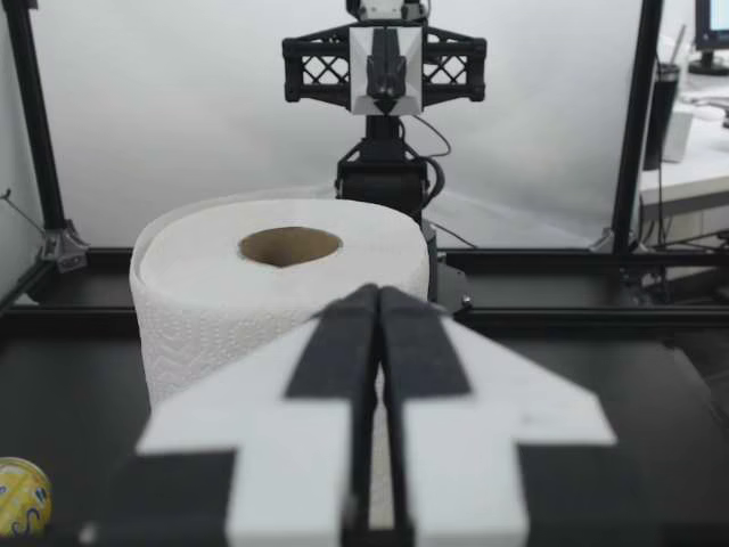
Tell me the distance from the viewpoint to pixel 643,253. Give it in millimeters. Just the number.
928
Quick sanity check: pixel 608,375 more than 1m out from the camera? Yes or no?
No.
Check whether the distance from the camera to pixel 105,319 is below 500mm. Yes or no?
No.
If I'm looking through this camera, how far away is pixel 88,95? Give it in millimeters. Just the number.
889
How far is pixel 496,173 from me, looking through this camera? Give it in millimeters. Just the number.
982
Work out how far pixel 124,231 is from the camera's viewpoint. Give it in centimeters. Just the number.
96.6
